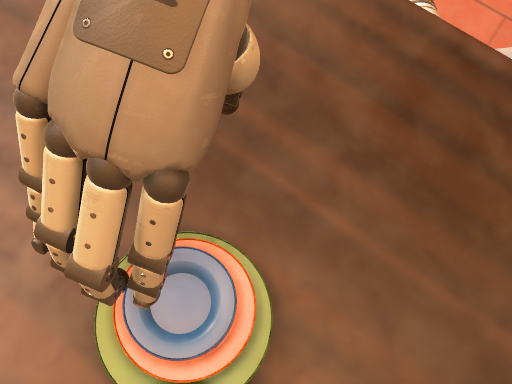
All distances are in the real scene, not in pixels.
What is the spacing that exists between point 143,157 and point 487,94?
0.39 meters

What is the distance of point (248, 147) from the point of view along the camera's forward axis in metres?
0.40

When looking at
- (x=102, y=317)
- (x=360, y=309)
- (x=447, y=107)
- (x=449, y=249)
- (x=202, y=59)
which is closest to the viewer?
(x=202, y=59)

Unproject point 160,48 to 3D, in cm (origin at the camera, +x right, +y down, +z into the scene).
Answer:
(-2.6, -3.9, 13.2)

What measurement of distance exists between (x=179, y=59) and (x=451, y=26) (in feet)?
1.34

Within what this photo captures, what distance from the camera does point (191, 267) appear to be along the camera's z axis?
0.34m

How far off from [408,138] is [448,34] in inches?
4.91

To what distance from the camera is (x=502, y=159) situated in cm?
41.3

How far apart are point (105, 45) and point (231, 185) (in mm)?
253

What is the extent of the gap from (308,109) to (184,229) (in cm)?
14.8

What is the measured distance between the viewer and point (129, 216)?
1.201 feet

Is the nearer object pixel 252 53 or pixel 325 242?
pixel 252 53

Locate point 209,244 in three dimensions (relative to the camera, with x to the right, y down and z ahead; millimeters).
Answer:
(-33, 37, 345)

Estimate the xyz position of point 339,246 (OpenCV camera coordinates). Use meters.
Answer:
(0.064, 0.042, 0.371)

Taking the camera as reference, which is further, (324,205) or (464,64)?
(464,64)

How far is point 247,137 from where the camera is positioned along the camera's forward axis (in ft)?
1.31

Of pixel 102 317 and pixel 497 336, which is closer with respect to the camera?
pixel 102 317

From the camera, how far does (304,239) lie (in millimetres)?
371

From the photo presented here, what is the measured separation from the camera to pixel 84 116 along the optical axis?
13.8cm

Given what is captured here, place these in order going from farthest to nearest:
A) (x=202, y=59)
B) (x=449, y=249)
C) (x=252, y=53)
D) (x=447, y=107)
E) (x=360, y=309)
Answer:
(x=447, y=107) → (x=449, y=249) → (x=360, y=309) → (x=252, y=53) → (x=202, y=59)

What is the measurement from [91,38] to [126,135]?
28mm

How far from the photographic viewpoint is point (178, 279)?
337 millimetres

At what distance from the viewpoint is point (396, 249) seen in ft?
1.23
